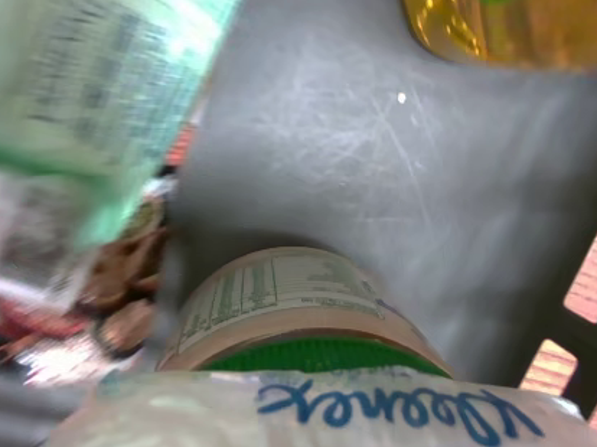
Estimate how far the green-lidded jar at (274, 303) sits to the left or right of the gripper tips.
left: 0.5 cm
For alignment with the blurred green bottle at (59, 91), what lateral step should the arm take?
left: 3.5 cm
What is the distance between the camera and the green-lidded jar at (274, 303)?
9.2 cm
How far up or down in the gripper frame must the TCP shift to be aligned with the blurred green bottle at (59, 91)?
up: 6.3 cm
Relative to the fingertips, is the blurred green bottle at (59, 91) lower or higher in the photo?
higher
